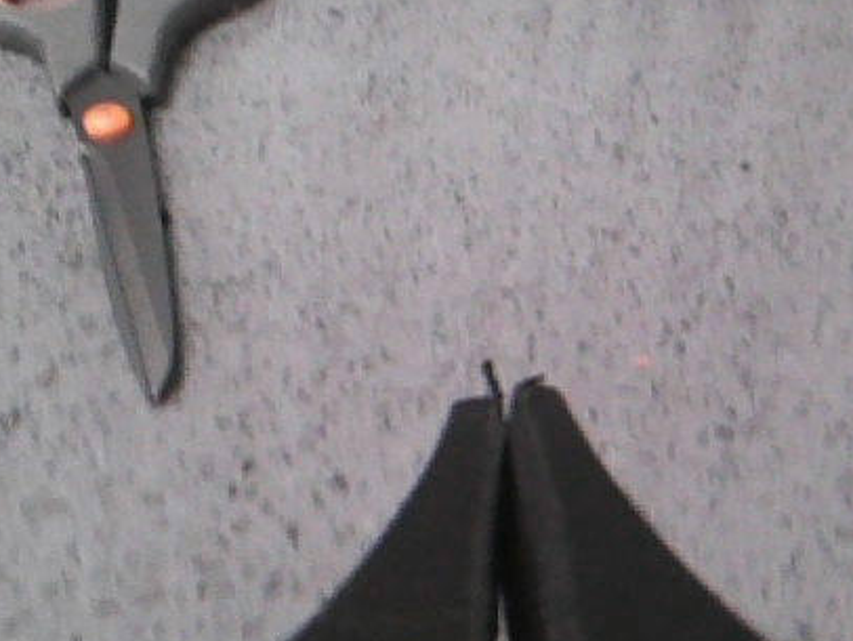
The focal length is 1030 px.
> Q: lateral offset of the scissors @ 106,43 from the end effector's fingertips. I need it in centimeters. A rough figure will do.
10 to the left
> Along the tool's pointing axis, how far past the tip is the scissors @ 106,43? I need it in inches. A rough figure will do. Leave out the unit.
6
